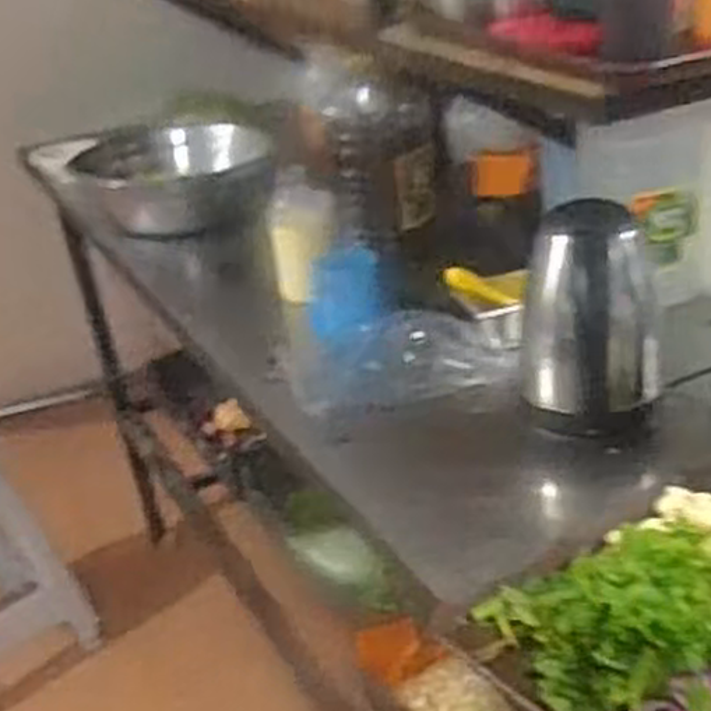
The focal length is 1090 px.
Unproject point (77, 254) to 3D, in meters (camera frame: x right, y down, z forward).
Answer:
(-0.621, -0.218, 2.644)

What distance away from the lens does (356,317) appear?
1406mm

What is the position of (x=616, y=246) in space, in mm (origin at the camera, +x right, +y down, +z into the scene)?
(260, -108, 1083)

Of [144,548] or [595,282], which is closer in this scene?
[595,282]

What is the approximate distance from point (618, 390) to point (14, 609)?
5.776 ft

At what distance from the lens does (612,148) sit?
4.634ft

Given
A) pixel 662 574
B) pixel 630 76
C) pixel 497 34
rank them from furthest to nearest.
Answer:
pixel 497 34 > pixel 630 76 > pixel 662 574

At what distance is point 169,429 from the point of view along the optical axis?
269.3 cm

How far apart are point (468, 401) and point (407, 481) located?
0.124 m

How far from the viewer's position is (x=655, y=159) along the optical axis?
4.620 feet

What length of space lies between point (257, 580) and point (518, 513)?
1.020 metres

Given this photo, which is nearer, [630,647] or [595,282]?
[630,647]

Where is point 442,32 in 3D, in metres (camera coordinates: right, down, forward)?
(0.100, -0.354, 1.266)

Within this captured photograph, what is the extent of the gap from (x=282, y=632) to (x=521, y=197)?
90.7cm

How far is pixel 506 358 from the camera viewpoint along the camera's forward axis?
129.1 cm

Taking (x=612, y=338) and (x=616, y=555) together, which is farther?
(x=612, y=338)

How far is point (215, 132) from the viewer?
6.647ft

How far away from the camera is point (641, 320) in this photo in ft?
3.703

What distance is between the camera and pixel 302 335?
1567mm

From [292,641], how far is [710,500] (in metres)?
1.140

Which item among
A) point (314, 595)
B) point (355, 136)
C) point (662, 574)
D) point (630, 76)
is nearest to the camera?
point (662, 574)

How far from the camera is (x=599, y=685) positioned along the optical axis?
2.577 feet

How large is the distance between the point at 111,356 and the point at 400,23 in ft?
5.217
